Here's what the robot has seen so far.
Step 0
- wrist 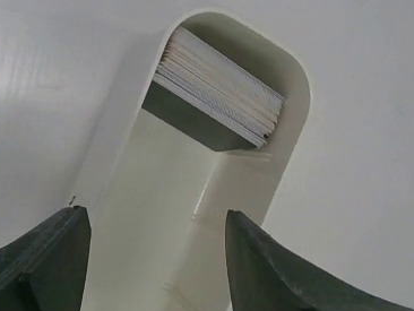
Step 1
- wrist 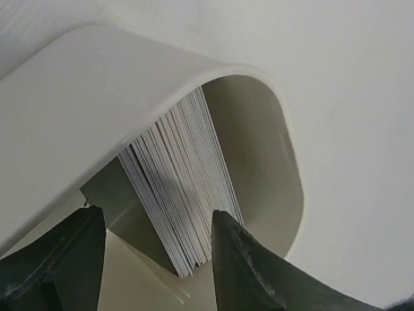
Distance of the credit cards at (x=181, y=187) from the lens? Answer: Its depth is about 15.6 centimeters.
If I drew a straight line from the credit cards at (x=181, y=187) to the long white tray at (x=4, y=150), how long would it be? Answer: Approximately 6.1 centimeters.
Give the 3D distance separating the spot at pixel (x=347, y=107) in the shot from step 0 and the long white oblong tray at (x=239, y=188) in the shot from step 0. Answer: The distance is about 14.2 centimeters.
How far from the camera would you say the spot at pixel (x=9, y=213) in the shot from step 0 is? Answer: The spot at pixel (x=9, y=213) in the shot from step 0 sits about 27.0 centimeters away.
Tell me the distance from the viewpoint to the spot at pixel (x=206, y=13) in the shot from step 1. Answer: Maybe 20.7 centimeters.
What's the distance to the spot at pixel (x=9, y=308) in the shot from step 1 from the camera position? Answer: The spot at pixel (x=9, y=308) in the shot from step 1 sits about 6.4 centimeters away.
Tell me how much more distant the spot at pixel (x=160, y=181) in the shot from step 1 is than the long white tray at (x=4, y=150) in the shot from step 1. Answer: by 2.7 centimeters
